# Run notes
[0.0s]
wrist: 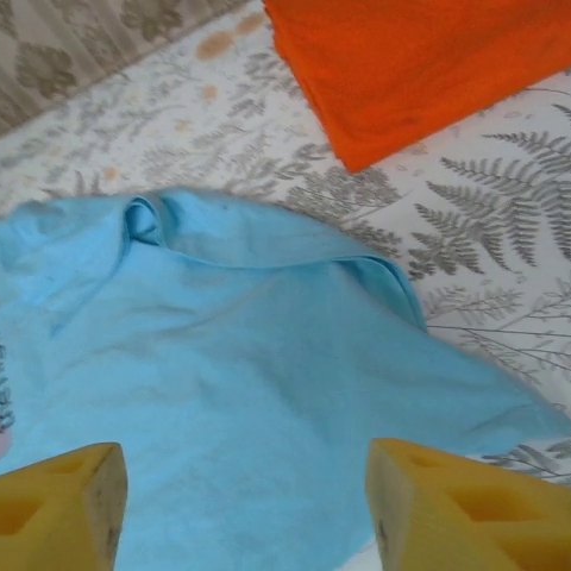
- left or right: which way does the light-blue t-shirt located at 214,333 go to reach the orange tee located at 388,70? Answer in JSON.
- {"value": "right"}
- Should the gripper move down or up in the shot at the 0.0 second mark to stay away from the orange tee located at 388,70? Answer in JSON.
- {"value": "down"}
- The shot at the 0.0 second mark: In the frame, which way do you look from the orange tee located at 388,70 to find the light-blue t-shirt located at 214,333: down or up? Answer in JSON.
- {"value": "down"}
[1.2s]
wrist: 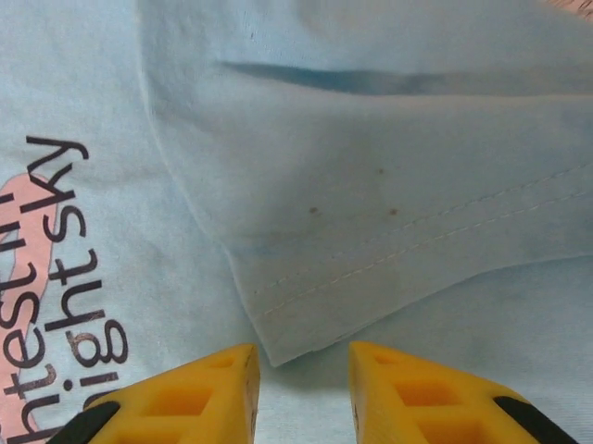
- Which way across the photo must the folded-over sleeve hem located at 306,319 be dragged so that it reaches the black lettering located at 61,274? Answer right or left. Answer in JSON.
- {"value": "left"}
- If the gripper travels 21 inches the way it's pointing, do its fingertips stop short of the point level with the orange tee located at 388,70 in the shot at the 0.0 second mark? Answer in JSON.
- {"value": false}
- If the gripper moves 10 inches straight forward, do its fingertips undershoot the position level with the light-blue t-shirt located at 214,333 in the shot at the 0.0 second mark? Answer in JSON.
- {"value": false}
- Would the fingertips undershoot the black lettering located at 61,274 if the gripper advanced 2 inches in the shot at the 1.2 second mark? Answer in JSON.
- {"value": false}
